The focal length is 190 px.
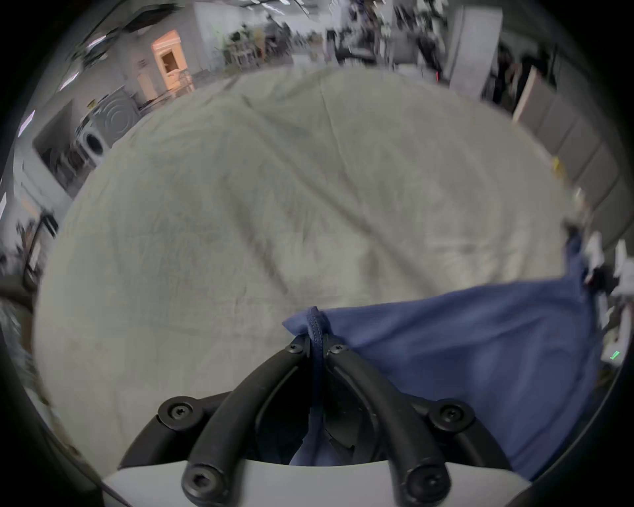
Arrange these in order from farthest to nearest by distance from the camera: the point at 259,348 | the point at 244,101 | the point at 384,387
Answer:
the point at 244,101 > the point at 259,348 > the point at 384,387

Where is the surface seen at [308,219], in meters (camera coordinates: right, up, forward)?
(-0.006, 0.025, 0.134)

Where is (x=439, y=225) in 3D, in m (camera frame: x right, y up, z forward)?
(0.102, 0.024, 0.134)

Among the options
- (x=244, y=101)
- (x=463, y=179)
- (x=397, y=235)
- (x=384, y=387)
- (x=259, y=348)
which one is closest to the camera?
(x=384, y=387)

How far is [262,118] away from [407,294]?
10.88 inches

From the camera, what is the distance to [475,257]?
123 mm

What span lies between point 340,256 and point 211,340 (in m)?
0.101

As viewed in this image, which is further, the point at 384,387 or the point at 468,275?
the point at 468,275

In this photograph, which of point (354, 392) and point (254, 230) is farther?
point (254, 230)

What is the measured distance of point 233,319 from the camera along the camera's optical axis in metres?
0.105

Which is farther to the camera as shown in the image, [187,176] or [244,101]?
[244,101]

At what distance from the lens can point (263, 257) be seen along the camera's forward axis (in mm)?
122

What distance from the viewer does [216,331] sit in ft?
0.334

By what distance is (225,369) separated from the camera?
0.092 m

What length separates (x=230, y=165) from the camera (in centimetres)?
16.5

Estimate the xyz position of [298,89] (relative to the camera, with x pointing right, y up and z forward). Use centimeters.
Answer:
(-3.7, 32.3, 27.4)

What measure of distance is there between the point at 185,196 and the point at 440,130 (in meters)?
0.361

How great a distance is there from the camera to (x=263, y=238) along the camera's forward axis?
12.8 centimetres

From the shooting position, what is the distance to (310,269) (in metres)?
0.119

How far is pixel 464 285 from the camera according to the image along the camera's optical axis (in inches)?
4.42

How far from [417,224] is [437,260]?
1.27 inches

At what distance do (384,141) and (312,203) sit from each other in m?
0.128

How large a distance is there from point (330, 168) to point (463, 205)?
0.448 feet
